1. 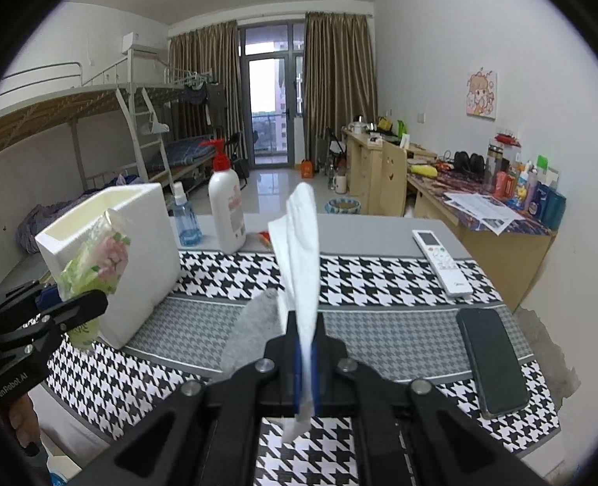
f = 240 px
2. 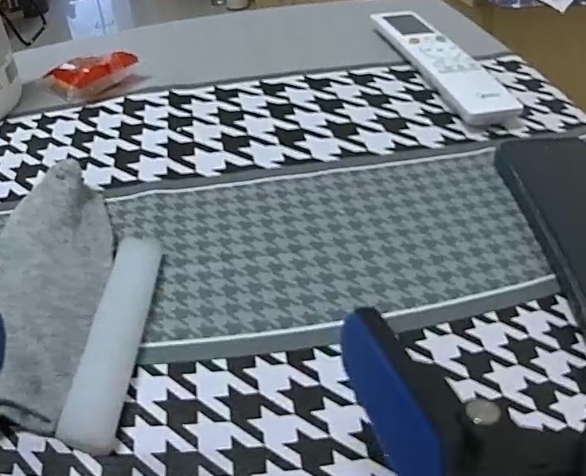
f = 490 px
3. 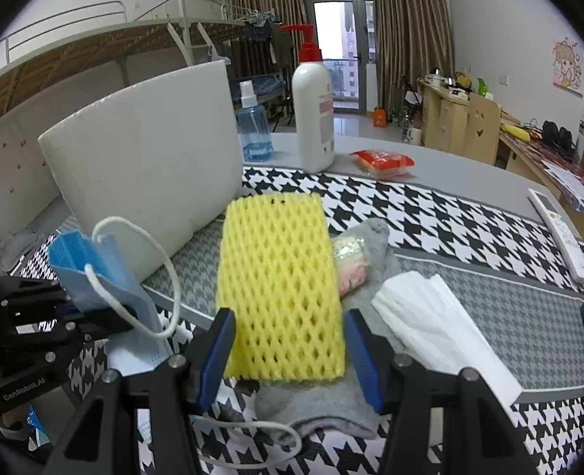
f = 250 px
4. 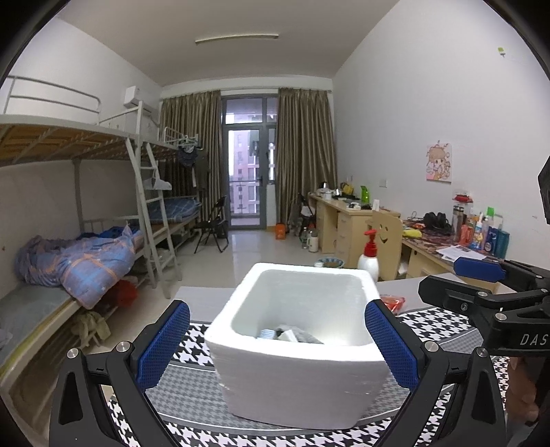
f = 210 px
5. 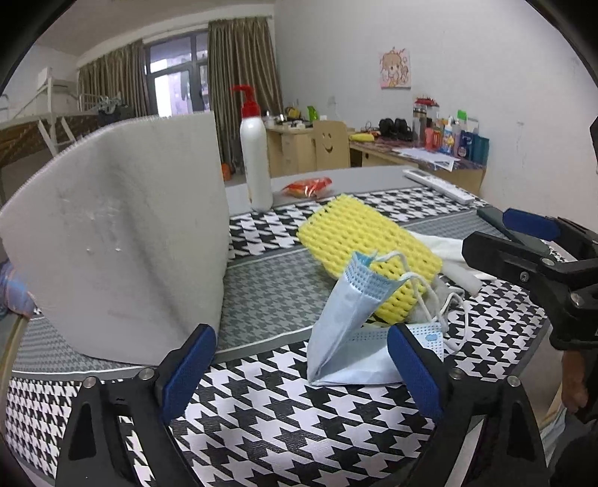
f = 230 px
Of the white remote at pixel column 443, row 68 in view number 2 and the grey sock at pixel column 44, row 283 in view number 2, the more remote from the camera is the white remote.
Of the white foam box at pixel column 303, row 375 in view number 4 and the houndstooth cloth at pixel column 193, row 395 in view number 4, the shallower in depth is the white foam box.
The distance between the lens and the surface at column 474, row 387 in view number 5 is 5.1 cm.
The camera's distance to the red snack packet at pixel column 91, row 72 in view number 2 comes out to 34.4 cm.
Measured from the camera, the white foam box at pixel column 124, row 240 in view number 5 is 7.8 cm away.
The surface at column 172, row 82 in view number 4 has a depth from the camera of 291.4 cm.
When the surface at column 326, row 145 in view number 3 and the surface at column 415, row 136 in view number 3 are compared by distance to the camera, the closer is the surface at column 326, row 145 in view number 3.
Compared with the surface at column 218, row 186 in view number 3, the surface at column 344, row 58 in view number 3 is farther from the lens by 265.4 cm.
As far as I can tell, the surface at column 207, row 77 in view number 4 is 301.3 cm from the camera.
